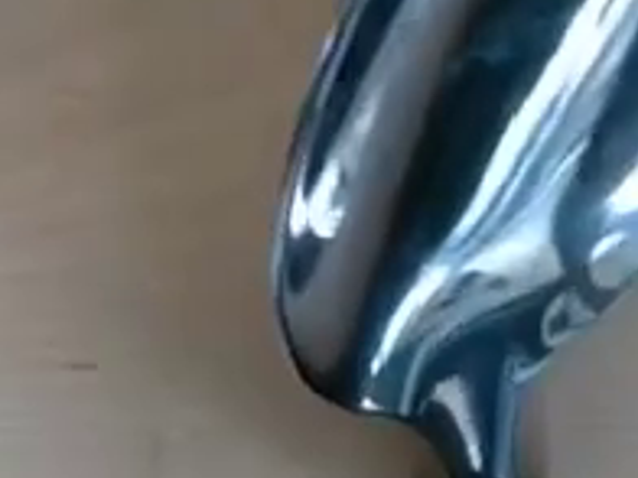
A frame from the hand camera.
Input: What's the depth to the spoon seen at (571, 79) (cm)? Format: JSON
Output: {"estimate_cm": 7.7}
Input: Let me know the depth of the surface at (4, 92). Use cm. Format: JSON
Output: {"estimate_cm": 7.2}
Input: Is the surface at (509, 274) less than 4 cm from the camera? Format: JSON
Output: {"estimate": false}
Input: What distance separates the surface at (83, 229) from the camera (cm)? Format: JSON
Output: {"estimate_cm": 7.7}
